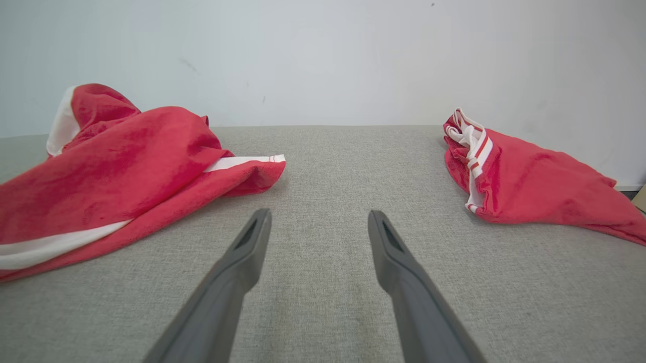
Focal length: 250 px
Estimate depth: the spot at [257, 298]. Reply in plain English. The depth is 16.5 cm.
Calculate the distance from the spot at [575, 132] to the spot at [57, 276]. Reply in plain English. 110.4 cm or so.
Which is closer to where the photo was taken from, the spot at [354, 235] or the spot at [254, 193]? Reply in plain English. Closer: the spot at [354, 235]
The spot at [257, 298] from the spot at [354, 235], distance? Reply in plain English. It's about 8.8 cm.
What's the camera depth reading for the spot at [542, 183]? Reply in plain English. Depth: 24.5 cm.
